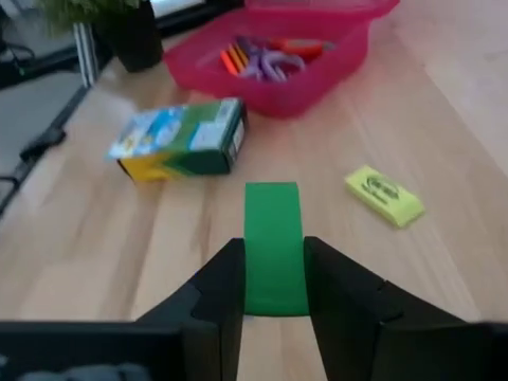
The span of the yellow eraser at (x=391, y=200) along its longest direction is 4.8 centimetres.
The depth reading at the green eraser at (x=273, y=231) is 11.3 centimetres.
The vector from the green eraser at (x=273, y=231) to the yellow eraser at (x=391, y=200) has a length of 12.3 centimetres.
